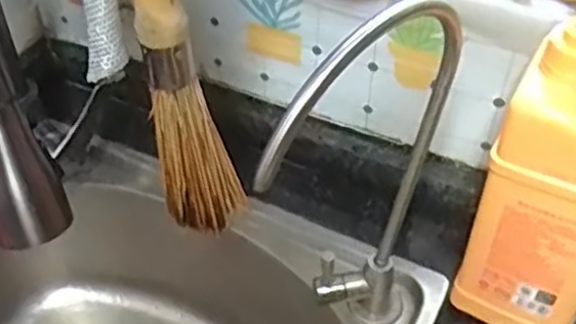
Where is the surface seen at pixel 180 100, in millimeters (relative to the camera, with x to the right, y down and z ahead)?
(-65, -37, 423)

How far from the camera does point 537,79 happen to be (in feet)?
1.46

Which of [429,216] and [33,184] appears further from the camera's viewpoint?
[429,216]

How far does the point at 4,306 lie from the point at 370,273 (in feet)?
1.41

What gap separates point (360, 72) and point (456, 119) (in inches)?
3.36

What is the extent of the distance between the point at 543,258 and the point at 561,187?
0.209 ft

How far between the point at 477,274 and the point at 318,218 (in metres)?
0.17

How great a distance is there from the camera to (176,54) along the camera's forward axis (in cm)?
39.9

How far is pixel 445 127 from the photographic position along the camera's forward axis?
60.1 centimetres

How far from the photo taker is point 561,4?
523 millimetres

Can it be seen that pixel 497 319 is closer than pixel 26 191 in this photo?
No

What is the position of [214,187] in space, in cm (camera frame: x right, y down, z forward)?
(-4.9, 1.7, 47.4)

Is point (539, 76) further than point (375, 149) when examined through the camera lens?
No

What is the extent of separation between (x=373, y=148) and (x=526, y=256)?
18.1cm

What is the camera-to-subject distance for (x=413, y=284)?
0.60 m

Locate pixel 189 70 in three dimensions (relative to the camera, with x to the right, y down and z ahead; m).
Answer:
(-0.058, -0.054, 0.414)

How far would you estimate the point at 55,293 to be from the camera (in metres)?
0.79

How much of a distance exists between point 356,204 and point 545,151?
236mm

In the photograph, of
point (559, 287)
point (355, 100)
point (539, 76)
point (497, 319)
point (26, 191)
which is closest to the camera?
point (26, 191)

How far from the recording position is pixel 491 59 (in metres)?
0.55

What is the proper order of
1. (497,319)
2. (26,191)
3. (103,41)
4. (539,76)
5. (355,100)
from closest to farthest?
(103,41), (26,191), (539,76), (497,319), (355,100)

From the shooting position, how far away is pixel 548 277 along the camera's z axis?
1.657 ft

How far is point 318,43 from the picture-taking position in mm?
603
